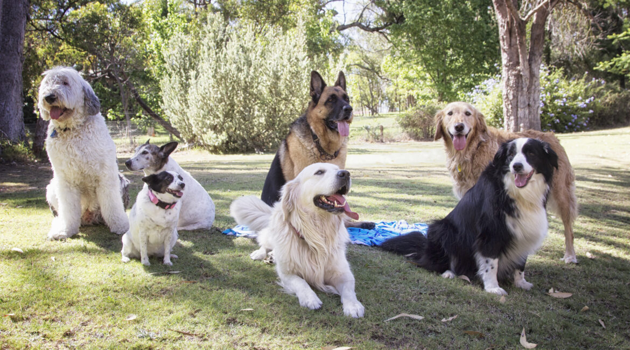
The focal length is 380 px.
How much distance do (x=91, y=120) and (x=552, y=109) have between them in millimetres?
22742

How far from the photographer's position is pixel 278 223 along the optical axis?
3.37 metres

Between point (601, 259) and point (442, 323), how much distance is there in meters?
2.58

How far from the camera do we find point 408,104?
191 feet

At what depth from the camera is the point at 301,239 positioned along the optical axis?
129 inches

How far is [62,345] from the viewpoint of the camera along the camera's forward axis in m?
2.27

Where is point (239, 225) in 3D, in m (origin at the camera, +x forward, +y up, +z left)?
(5.28, -0.70, 1.04)

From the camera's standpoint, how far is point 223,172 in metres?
10.6

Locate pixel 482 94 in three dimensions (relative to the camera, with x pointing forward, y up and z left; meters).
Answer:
(21.95, 4.63, -9.65)

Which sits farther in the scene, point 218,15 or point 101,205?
point 218,15

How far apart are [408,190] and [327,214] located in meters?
5.06

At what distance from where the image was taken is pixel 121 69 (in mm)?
22062

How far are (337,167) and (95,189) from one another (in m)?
3.15

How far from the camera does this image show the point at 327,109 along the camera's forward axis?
4.79m

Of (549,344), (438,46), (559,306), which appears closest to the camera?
(549,344)

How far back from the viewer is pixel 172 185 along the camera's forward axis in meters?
3.37

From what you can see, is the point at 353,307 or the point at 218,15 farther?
the point at 218,15

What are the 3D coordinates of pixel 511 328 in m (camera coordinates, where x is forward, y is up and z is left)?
(2.64, -1.06, -1.36)

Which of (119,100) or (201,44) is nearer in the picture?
(201,44)

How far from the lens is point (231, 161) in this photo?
46.7ft

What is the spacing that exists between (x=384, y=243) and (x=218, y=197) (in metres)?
3.69

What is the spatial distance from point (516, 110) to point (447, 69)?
21.8 meters

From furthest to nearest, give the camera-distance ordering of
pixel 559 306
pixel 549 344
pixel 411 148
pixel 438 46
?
1. pixel 438 46
2. pixel 411 148
3. pixel 559 306
4. pixel 549 344
